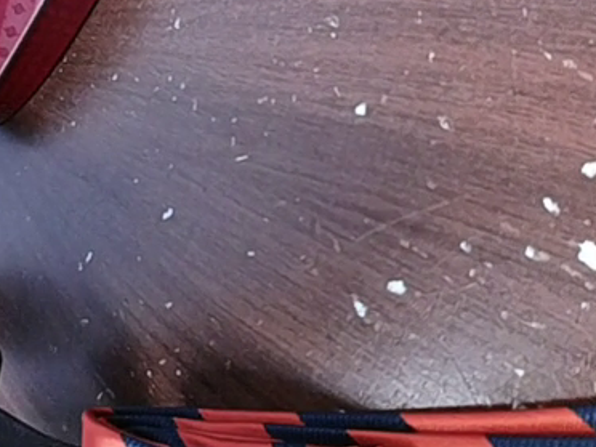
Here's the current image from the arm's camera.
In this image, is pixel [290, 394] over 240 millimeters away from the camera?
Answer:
no
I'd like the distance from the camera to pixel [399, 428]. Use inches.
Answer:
approx. 4.0 inches
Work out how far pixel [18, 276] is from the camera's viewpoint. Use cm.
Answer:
approx. 24.0 centimeters
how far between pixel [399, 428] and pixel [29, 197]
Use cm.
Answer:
approx. 21.3 centimeters
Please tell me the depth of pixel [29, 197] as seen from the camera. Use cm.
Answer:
approx. 24.2 centimeters
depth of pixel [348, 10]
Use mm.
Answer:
approx. 131 millimeters
